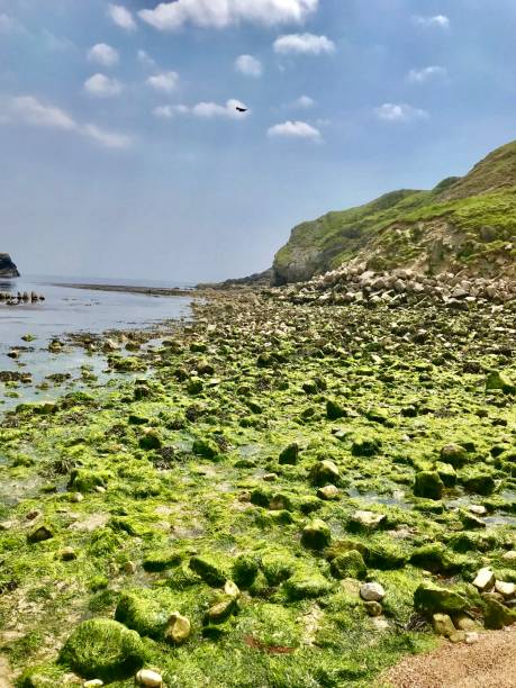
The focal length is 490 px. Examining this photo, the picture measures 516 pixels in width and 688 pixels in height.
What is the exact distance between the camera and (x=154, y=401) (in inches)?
669

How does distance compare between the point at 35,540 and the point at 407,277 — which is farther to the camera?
the point at 407,277

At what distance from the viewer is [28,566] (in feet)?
23.6

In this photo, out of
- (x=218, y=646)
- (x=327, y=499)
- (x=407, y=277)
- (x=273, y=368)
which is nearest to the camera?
(x=218, y=646)

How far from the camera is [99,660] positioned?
5289mm

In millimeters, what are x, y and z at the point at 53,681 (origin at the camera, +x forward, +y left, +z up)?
(5082, 2114, -3490)

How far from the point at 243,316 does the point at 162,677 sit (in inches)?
1730

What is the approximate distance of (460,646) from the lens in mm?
5629

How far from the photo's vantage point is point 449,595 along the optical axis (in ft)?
20.4

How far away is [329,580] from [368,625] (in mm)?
946

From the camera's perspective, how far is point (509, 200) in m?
73.2

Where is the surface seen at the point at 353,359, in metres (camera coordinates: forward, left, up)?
(24.05, -4.67, -0.74)

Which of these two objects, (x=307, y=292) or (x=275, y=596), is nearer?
(x=275, y=596)

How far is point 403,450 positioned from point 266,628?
24.2ft

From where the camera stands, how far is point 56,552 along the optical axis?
7590 mm

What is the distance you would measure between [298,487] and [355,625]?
4.27 meters

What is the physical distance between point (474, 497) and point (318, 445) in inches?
155

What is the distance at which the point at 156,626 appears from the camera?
5914 mm

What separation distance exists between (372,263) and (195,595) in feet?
217

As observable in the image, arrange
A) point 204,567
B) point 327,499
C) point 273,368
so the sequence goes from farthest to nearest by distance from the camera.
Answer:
point 273,368, point 327,499, point 204,567

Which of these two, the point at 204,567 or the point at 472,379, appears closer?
the point at 204,567

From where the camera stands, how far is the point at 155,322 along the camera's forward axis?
166 ft

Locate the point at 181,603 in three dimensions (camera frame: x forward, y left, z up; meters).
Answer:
(6.44, 1.00, -3.39)
